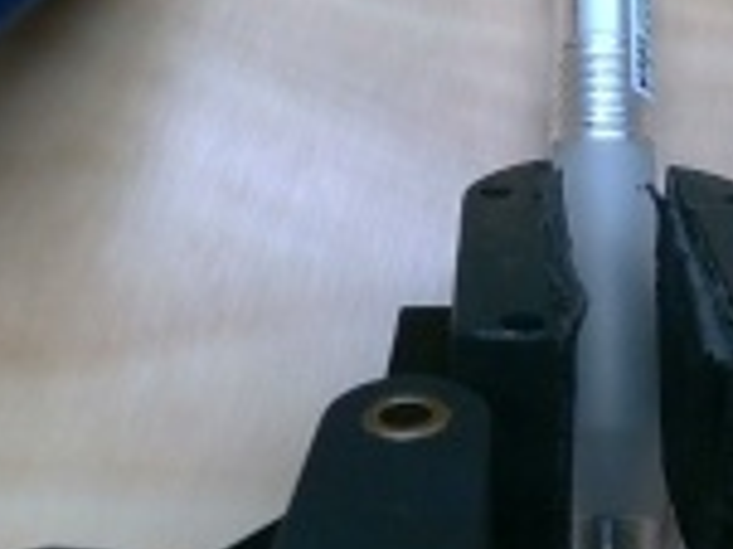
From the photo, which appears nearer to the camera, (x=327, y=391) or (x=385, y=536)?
(x=385, y=536)

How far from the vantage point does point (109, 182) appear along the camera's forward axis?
12.4cm

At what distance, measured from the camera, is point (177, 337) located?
0.382 ft

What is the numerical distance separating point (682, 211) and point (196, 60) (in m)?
0.06

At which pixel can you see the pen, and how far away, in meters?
(599, 80), 0.100 meters

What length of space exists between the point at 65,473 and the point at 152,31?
53mm

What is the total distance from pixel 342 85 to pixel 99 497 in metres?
0.05

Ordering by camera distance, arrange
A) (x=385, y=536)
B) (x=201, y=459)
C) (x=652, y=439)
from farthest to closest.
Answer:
(x=201, y=459), (x=652, y=439), (x=385, y=536)

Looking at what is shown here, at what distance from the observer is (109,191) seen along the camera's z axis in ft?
0.41

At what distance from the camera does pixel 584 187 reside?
9.7cm

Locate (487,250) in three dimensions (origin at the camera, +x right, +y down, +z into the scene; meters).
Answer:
(0.010, -0.002, 0.086)

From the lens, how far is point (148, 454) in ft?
0.37

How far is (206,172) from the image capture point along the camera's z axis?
12.4 cm

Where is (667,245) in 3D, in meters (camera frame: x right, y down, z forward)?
(0.027, -0.003, 0.090)

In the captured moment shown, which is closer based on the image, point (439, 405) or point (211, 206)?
point (439, 405)

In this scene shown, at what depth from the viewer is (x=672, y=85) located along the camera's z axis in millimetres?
123

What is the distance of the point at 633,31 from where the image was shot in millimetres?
105

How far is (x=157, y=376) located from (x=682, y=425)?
5.7 cm
